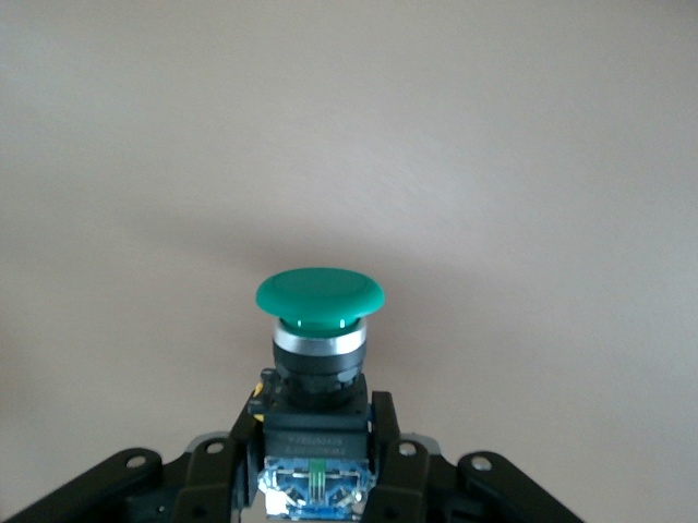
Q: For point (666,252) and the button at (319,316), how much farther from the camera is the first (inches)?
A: 8.8 inches.
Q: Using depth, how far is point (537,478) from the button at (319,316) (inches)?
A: 13.9 inches.
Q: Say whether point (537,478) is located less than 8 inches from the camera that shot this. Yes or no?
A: No.
